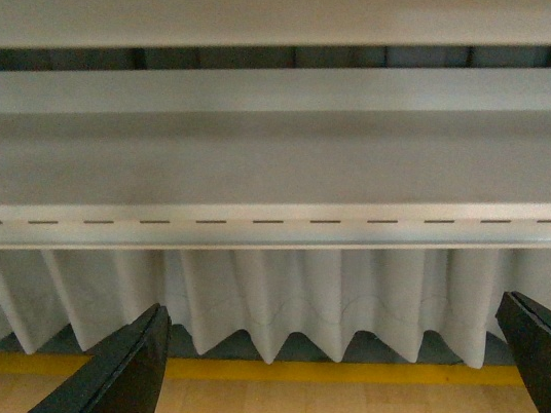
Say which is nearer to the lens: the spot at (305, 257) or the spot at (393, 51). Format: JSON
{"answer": "spot at (393, 51)"}
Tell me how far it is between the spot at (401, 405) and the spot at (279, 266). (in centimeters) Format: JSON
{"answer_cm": 34.5}
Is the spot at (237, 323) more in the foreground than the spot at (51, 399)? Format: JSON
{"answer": false}
